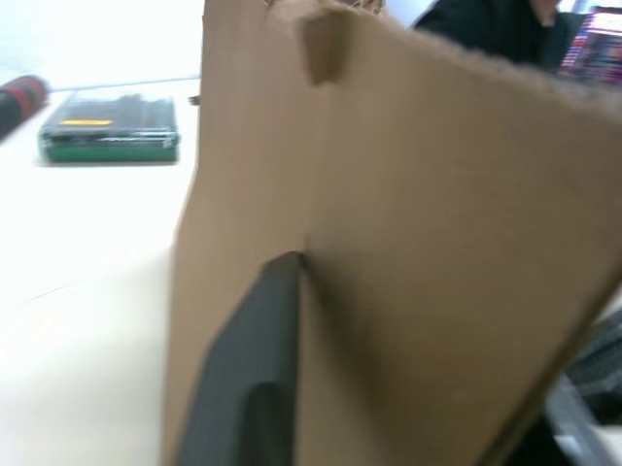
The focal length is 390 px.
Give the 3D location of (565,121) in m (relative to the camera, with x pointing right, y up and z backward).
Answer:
(0.037, 0.016, -0.055)

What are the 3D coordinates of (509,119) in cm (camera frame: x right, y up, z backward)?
(3.4, 1.9, -6.4)

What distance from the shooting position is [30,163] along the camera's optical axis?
1.292 ft

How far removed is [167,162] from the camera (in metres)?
0.433

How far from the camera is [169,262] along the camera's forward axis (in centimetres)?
28.8

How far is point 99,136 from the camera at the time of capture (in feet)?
1.370

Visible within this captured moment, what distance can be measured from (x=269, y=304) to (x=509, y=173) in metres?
0.047

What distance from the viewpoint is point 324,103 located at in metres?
0.080

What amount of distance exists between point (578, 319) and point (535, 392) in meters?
0.014

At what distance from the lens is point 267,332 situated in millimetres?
65

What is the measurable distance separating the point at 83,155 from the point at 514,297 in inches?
17.85

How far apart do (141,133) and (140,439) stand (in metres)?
0.349

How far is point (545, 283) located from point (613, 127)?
0.90 inches

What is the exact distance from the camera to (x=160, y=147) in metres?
0.427

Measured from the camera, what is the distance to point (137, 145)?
0.423 metres

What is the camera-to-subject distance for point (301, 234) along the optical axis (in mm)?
93

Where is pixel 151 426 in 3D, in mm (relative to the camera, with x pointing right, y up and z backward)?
(-78, -95, -187)
